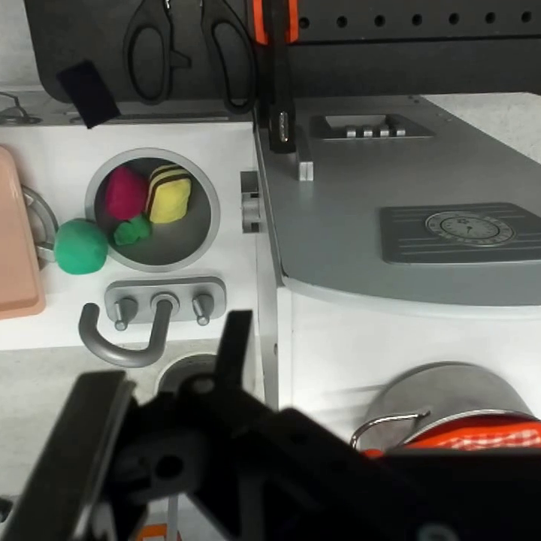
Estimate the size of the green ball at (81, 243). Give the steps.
True size ≈ 6.5 cm
Endpoints: (81, 219), (81, 273)
Size in the image = 273 - 219 = 54 px
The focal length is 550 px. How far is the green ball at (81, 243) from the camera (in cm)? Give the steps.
Distance from the camera = focal length × true size / size in the image = 550 × 6.5 / 54 = 66.2 cm
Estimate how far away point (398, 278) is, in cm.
30.5
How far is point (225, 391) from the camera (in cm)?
11.2
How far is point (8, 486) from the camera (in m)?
1.47
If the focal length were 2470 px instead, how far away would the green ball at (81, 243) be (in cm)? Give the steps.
Distance from the camera = focal length × true size / size in the image = 2470 × 6.5 / 54 = 297.3 cm
